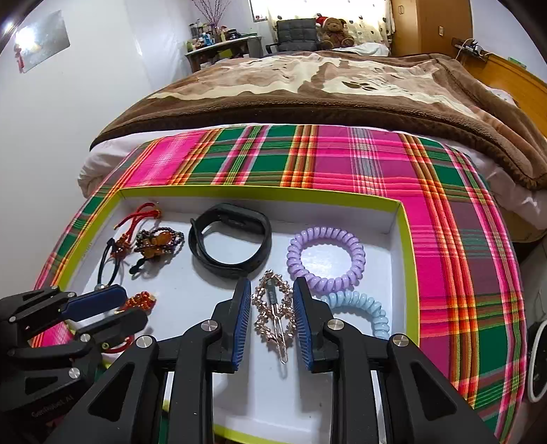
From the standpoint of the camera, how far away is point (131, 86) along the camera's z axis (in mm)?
1192

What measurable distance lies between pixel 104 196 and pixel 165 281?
0.737 feet

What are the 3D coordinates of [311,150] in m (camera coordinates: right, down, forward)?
(0.043, -0.083, 0.237)

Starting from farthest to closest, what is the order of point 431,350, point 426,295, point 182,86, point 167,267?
point 182,86 → point 167,267 → point 426,295 → point 431,350

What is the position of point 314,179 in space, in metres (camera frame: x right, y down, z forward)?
(0.039, -0.040, 0.202)

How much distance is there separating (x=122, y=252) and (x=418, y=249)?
258mm

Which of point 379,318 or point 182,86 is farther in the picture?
point 182,86

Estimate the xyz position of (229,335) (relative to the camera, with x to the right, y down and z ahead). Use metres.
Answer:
(-0.017, 0.043, 0.073)

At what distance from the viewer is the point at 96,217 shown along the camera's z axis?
0.17 metres

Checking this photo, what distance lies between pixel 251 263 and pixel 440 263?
14.1 cm

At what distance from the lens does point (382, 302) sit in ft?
0.39

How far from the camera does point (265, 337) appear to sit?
11.6cm

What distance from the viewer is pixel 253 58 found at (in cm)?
138.1

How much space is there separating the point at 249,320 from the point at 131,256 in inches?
5.17

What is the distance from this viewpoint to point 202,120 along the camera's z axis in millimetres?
438

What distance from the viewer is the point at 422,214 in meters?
0.16

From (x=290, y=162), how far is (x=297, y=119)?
0.21 metres

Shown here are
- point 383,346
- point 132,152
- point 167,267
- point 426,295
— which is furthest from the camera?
point 132,152

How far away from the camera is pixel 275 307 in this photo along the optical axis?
12.5 centimetres

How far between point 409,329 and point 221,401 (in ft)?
0.37

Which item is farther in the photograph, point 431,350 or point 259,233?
point 259,233

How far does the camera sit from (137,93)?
1.27 metres
